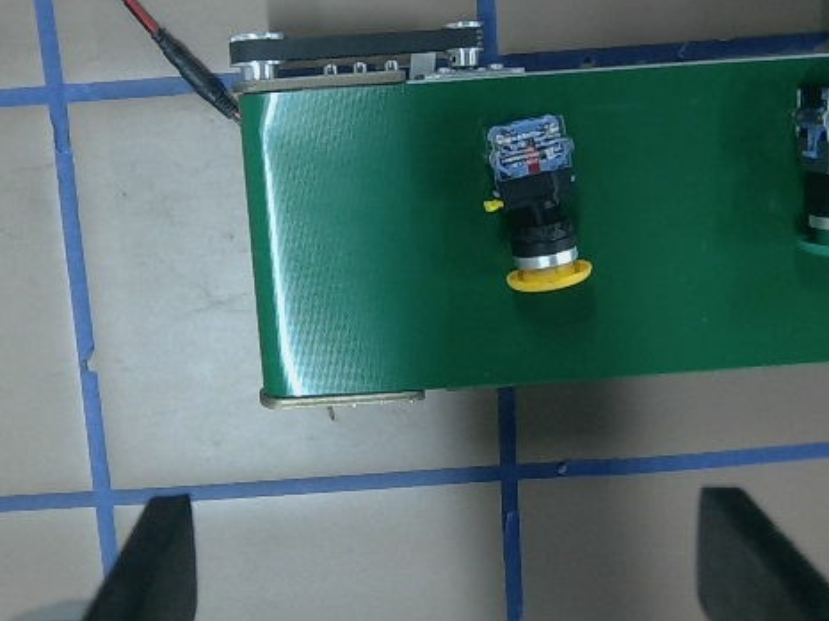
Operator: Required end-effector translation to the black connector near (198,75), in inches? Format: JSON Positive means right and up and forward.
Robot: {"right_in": -4, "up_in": 4, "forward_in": 12}
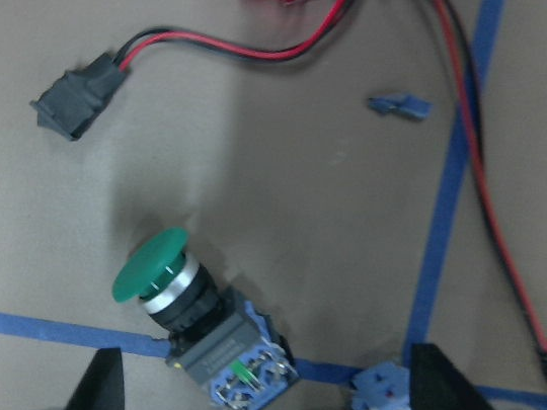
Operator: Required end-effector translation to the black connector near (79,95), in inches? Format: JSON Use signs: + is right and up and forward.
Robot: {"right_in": -3, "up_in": 4, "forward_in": 1}
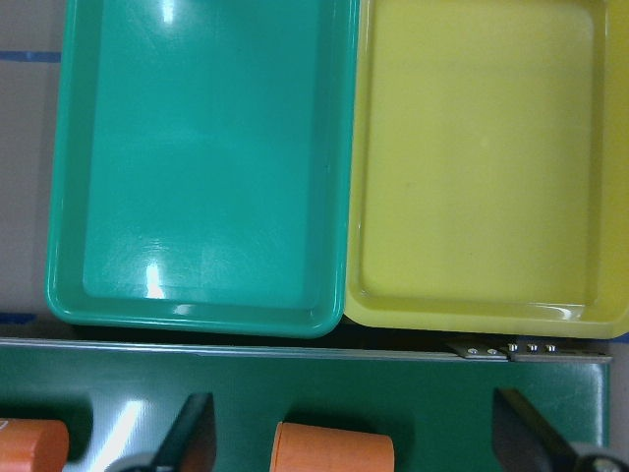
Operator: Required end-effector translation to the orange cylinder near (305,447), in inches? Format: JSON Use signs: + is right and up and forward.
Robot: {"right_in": -1, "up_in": -4, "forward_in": 5}
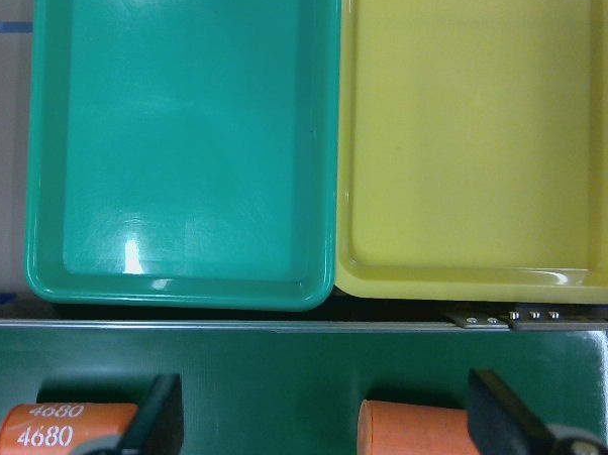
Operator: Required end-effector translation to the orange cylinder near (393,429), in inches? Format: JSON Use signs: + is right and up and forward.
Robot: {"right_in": 2, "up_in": -4, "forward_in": 5}
